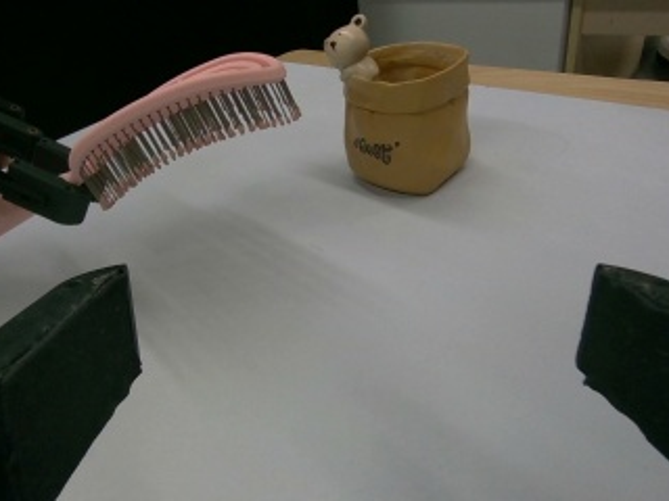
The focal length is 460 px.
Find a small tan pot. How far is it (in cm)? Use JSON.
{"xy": [406, 130], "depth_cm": 26.9}
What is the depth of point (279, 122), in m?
0.219
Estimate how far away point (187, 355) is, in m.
0.232
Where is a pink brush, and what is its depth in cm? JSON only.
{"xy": [228, 99], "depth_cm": 20.3}
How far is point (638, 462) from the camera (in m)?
0.150
